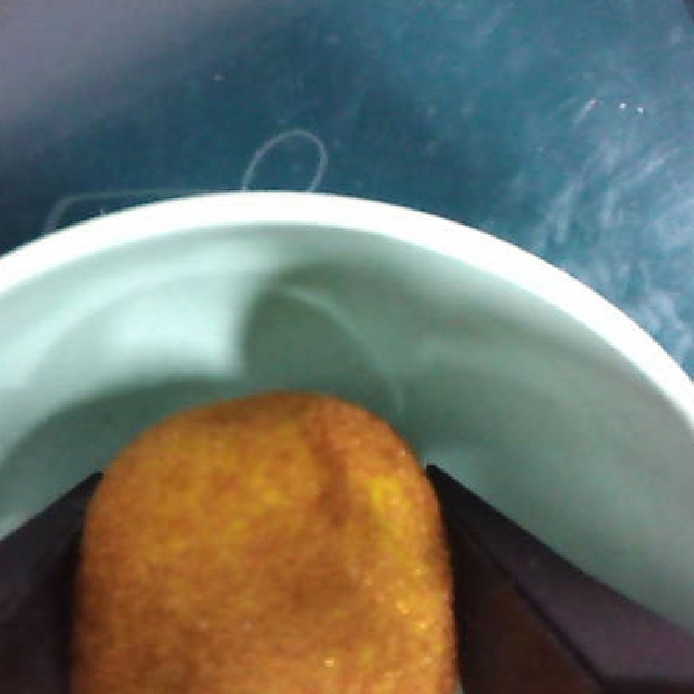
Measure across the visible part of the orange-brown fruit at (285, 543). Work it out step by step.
Real span: about 5.1 cm
Edge pixels: (81, 543), (446, 543)
Span in the image = 446 - 81 = 365 px
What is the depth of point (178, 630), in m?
0.09
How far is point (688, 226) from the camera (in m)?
0.14
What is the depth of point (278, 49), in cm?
13.4
